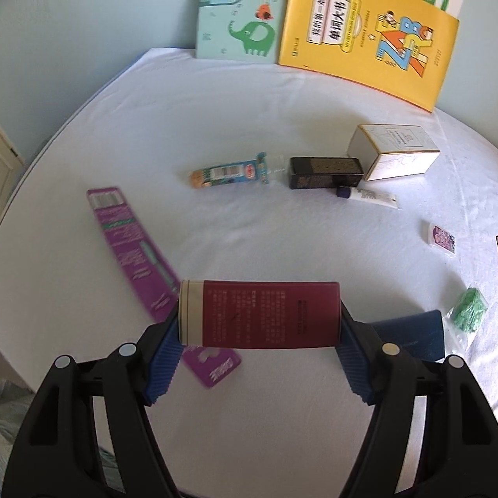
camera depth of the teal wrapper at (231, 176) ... 22.5cm
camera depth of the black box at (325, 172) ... 22.4cm
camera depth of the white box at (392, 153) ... 21.3cm
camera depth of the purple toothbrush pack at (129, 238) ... 20.0cm
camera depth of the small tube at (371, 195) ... 23.3cm
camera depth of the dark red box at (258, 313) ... 9.5cm
